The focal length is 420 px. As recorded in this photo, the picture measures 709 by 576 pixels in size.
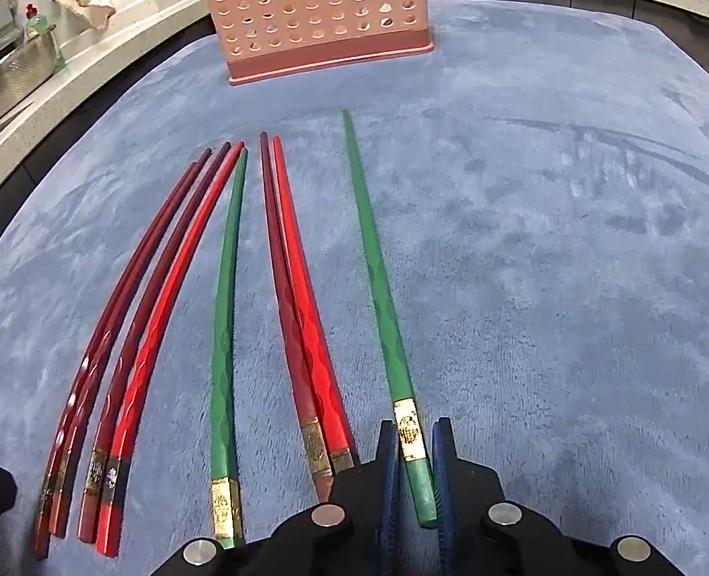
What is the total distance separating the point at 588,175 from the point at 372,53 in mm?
223

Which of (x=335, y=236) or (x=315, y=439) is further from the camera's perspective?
(x=335, y=236)

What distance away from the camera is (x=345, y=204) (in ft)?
0.650

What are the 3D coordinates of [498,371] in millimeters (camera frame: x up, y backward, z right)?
(-27, -129, 47)

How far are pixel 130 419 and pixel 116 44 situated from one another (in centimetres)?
67.2

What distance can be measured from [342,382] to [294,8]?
30.6 cm

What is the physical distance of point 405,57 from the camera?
31.2 cm

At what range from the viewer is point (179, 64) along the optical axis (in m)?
0.461

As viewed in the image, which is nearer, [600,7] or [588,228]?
[588,228]

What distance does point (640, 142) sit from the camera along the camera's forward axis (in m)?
0.196

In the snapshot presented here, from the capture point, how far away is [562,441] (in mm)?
109

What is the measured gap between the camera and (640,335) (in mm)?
124

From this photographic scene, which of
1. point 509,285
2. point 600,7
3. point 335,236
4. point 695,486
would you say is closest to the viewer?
point 695,486

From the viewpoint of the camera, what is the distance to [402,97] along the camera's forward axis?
0.260m

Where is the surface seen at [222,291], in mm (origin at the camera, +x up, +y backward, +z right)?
(-1, -173, -57)

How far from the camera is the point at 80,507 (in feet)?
0.422

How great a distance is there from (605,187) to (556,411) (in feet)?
0.407
